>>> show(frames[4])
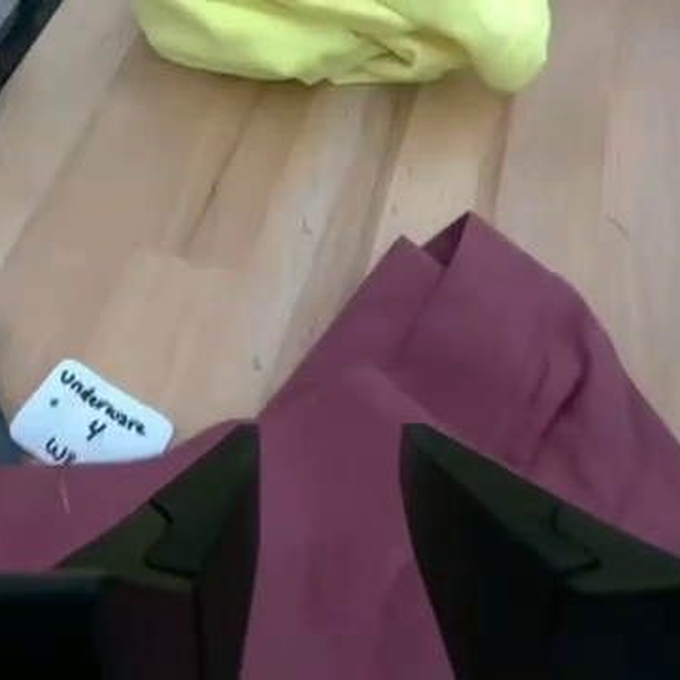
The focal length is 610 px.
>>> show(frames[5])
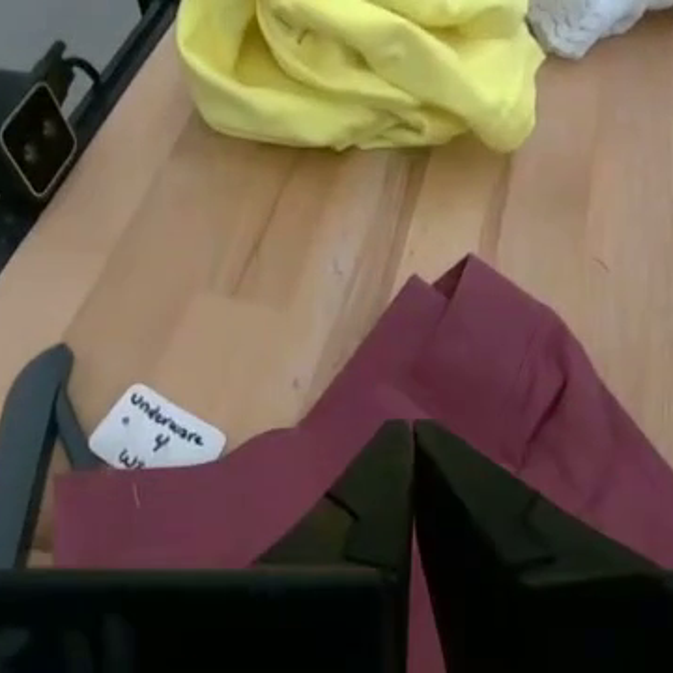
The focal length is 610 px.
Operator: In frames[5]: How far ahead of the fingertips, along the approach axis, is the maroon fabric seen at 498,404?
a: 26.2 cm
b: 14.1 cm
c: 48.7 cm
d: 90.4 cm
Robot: b
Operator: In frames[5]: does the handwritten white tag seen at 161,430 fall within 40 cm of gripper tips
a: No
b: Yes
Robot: b
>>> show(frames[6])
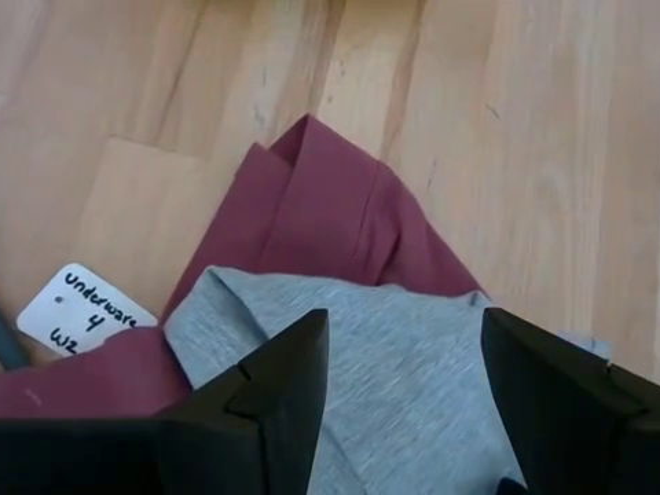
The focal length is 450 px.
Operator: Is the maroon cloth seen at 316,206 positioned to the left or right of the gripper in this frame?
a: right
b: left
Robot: b
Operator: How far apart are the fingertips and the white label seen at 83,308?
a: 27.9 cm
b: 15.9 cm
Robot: b
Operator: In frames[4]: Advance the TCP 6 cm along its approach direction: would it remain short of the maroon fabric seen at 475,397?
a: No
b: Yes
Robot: b
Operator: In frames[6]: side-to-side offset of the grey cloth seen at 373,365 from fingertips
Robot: 0.6 cm to the left
